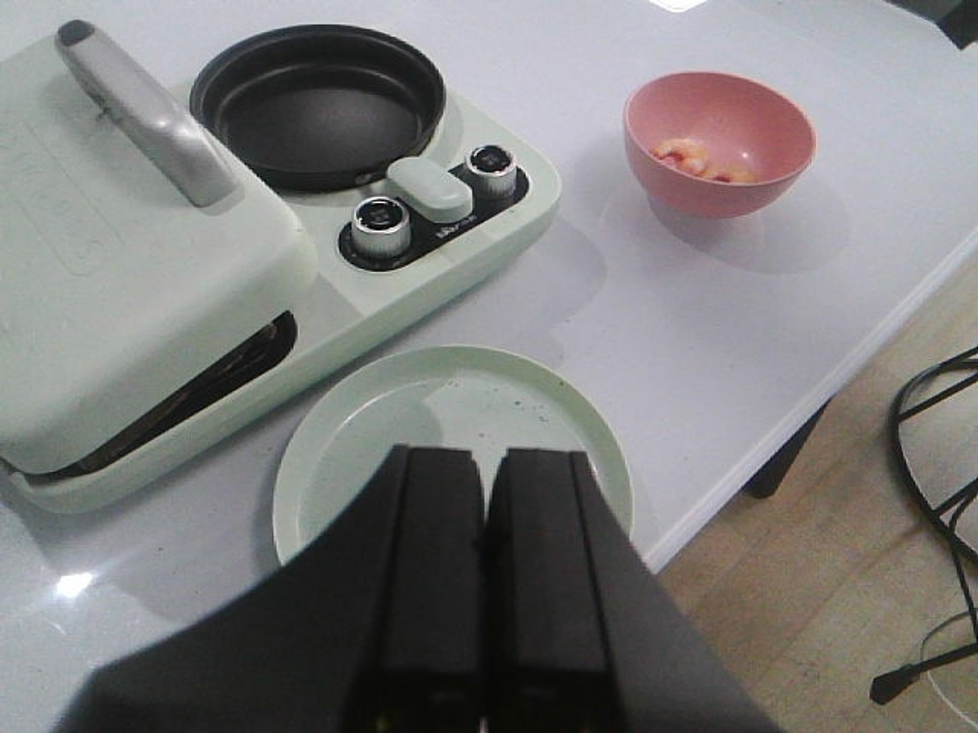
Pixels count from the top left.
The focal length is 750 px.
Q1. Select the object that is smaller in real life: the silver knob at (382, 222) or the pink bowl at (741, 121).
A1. the silver knob

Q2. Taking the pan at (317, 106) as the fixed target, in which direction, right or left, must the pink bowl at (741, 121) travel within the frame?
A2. left

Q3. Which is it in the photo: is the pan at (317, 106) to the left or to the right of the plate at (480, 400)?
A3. left

